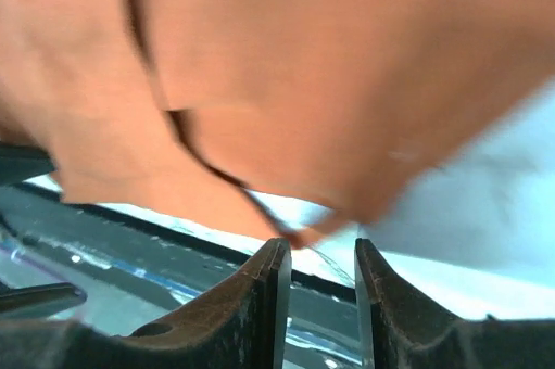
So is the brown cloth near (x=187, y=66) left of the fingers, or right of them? Left
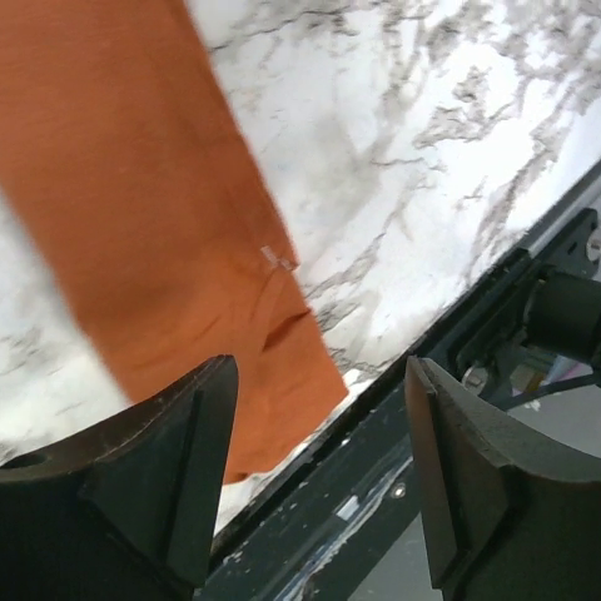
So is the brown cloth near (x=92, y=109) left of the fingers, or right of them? Left
